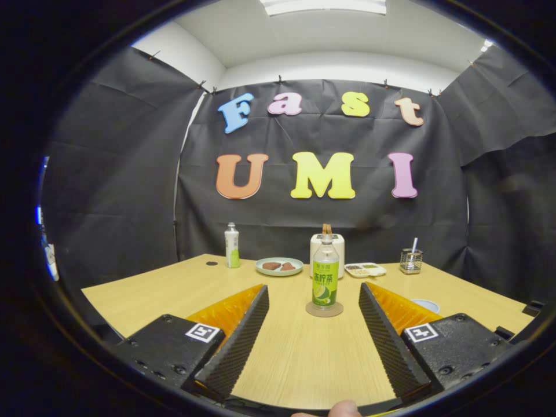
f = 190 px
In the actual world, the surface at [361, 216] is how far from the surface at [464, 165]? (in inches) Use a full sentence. The Euclidean distance from the surface at [361, 216] to the surface at [464, 165] measures 32.2 in.
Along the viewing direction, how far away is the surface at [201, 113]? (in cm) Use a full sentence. Seen from the camera, the surface at [201, 113] lies at a depth of 111.1 cm.
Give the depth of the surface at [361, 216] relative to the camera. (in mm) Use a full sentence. In camera coordinates, the surface at [361, 216] has a depth of 868 mm.
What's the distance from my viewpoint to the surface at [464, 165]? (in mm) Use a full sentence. The range from the camera to the surface at [464, 165] is 667 mm.
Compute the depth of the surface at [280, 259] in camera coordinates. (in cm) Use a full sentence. The camera is separated from the surface at [280, 259] by 83.8 cm.
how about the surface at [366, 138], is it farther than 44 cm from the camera yep
